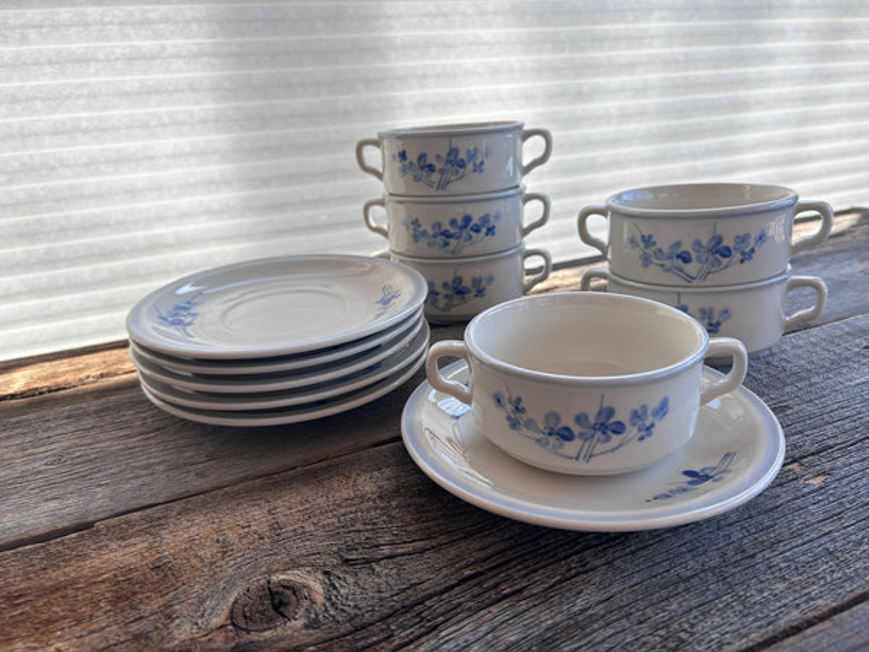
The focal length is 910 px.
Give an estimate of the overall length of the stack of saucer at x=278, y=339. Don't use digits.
Sixteen centimetres.
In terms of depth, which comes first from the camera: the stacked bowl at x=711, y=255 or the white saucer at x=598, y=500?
The white saucer.
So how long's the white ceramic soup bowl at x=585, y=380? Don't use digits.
Fourteen centimetres.
